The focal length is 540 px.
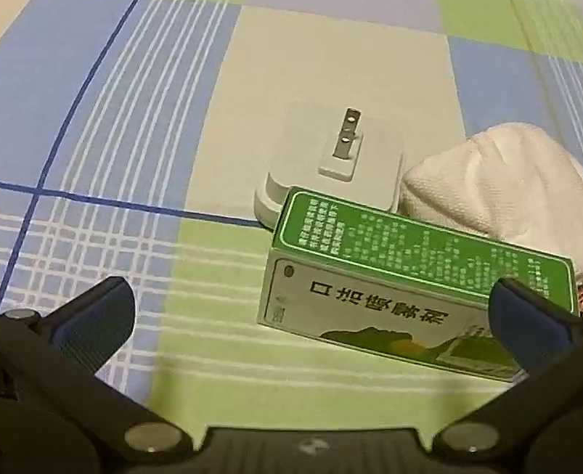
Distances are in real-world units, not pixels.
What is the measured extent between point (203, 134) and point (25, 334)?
0.636ft

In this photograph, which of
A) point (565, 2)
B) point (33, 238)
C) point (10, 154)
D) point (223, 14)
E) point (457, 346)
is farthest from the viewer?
point (565, 2)

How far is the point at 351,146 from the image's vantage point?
9.23 inches

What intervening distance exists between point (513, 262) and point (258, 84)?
0.176 metres

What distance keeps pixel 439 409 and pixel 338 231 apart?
0.087 metres

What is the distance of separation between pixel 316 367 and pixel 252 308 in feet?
0.117

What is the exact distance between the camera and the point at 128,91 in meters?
0.280

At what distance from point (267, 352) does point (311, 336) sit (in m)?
0.019

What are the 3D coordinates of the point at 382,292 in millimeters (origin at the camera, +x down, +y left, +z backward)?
(19, -31, -183)

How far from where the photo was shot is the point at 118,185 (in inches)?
9.71

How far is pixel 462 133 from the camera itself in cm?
29.6

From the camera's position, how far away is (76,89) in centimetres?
27.6

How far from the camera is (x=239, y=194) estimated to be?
253 mm

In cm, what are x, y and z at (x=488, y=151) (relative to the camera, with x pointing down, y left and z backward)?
(-3.7, -8.9, -23.1)

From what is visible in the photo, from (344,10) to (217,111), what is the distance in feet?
0.440

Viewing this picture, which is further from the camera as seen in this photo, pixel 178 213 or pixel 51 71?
pixel 51 71

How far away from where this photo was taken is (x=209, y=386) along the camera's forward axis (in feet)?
0.662

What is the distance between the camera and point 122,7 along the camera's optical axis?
1.050ft

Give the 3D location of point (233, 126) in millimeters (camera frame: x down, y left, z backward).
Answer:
(-57, 30, -276)

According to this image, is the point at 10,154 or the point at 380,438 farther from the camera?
the point at 10,154

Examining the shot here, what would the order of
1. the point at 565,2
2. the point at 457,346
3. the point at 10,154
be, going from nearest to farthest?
the point at 457,346, the point at 10,154, the point at 565,2

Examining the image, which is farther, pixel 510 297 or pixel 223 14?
pixel 223 14

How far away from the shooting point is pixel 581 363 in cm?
7.8
